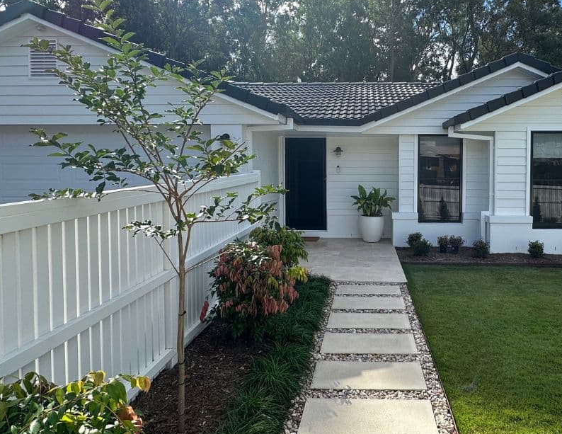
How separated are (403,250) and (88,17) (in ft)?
67.1

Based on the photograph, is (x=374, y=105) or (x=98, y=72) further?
(x=374, y=105)

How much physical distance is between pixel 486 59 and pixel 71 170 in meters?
21.0

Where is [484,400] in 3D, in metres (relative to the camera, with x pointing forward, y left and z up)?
(3.45, -1.59, -1.42)

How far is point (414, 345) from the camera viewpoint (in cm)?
461

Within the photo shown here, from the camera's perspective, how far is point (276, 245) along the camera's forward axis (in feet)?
16.6

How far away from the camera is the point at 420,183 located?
31.0 ft

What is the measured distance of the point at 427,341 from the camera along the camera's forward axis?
4689 millimetres

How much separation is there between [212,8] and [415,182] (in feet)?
63.5

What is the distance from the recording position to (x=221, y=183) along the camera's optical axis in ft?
17.6

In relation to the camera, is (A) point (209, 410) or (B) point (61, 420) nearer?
(B) point (61, 420)

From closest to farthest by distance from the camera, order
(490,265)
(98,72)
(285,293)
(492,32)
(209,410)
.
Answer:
(98,72) → (209,410) → (285,293) → (490,265) → (492,32)

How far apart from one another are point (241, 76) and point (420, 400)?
2286cm

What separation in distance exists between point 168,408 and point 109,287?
3.29ft

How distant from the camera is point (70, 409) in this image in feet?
5.72

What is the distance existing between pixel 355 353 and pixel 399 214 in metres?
5.38

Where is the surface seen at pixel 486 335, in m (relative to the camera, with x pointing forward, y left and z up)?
(4.70, -2.21, -1.27)

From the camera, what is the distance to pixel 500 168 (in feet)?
27.2

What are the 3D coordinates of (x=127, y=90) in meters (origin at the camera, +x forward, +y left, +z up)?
(2.90, 0.91, 0.78)

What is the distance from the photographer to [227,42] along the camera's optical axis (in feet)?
79.8

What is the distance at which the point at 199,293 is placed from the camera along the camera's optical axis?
16.3 ft

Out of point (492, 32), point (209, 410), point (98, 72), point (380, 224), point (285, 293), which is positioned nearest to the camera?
point (98, 72)

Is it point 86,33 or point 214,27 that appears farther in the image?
point 214,27
